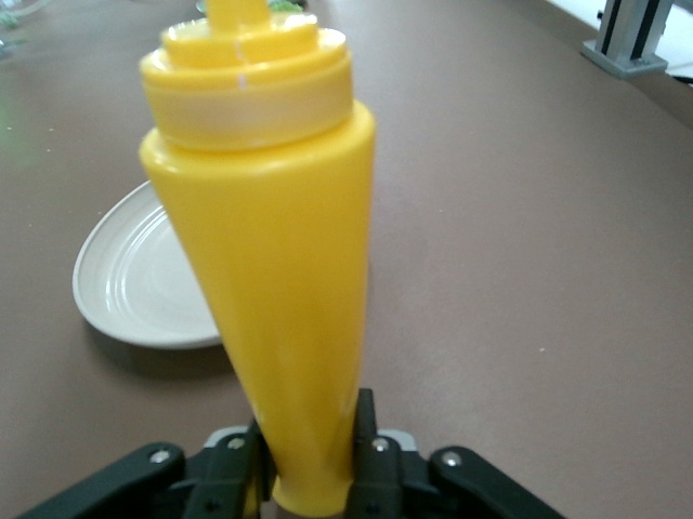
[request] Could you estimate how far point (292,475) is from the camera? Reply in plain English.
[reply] Close to 5.2in.
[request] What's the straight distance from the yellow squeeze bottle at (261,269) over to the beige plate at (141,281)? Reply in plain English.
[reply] Approximately 9.4in.
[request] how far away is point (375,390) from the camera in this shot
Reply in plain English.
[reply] About 8.2in.
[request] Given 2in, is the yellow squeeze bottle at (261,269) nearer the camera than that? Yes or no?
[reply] No.
